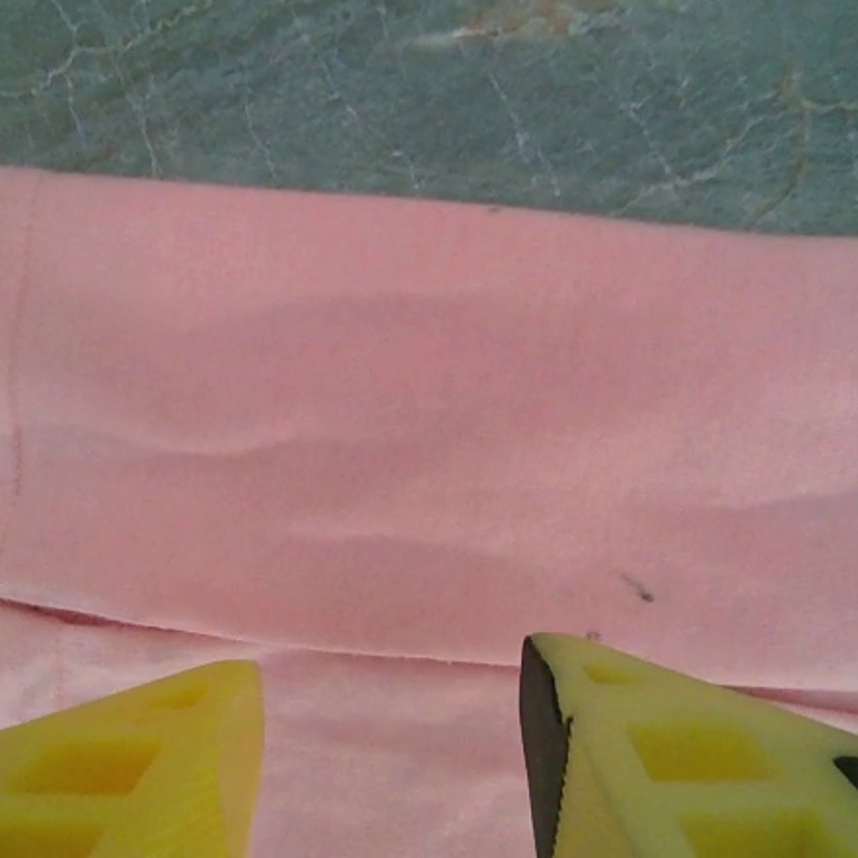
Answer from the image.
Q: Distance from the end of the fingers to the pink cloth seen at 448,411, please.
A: 2.6 inches
